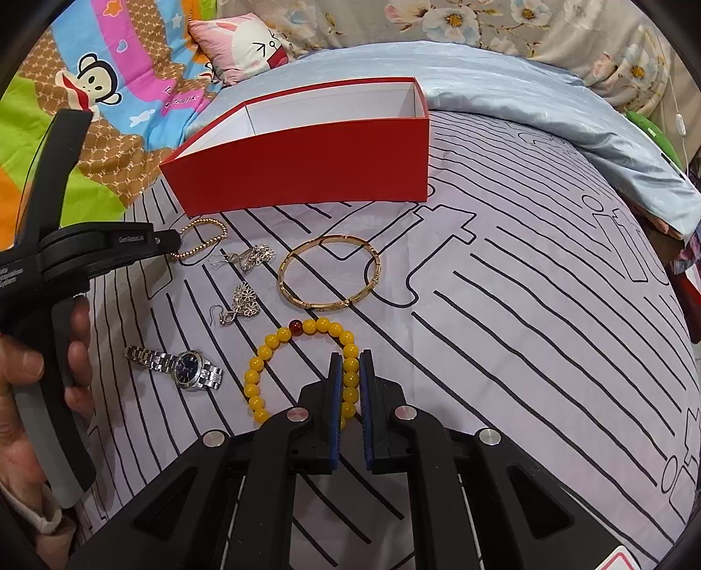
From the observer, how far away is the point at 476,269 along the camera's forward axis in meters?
0.149

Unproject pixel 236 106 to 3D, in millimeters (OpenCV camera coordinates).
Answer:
(-151, -246, 268)

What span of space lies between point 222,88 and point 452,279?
3.241ft

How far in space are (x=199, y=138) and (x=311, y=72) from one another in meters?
0.476

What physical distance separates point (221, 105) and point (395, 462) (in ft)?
2.161

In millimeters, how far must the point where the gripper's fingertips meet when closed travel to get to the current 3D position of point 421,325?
41

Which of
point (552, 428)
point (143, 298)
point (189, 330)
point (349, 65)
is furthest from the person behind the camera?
point (349, 65)

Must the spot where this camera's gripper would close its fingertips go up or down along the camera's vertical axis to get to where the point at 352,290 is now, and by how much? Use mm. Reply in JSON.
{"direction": "up", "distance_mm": 39}

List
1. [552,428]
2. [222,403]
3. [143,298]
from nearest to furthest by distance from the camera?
[552,428]
[222,403]
[143,298]

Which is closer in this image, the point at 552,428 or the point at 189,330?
the point at 552,428

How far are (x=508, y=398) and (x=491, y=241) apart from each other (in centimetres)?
10.1

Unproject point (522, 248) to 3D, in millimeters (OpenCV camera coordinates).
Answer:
(113, -31, 153)

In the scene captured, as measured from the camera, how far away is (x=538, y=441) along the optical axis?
0.090 m

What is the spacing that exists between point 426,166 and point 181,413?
0.713ft

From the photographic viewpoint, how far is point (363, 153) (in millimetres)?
162

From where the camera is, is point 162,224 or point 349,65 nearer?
point 162,224

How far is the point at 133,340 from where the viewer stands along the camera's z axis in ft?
0.509

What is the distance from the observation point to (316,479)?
0.325 feet

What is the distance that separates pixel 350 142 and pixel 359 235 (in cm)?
6.3

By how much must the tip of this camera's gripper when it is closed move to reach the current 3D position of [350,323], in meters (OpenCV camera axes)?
(-0.002, -0.021, 0.013)

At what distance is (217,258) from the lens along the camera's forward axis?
0.612ft

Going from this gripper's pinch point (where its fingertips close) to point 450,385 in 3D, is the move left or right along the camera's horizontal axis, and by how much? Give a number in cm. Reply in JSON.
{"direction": "right", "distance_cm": 4.4}

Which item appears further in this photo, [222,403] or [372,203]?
[372,203]

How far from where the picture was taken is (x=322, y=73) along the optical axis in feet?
1.520

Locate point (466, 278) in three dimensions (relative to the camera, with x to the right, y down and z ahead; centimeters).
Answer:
(6.6, -1.0, 14.7)

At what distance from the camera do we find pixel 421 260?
159 millimetres

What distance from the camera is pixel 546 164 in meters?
0.212
